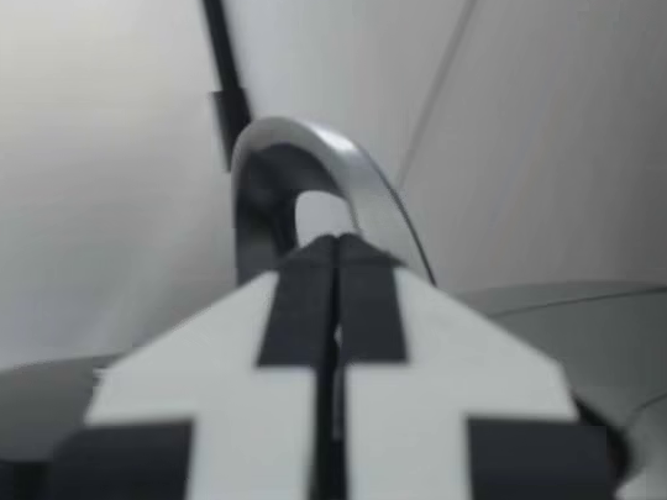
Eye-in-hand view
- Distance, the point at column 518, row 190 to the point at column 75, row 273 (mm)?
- approximately 527 millimetres
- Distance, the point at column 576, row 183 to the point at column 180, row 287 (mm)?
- approximately 529 millimetres
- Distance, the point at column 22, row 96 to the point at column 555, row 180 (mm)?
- approximately 542 millimetres
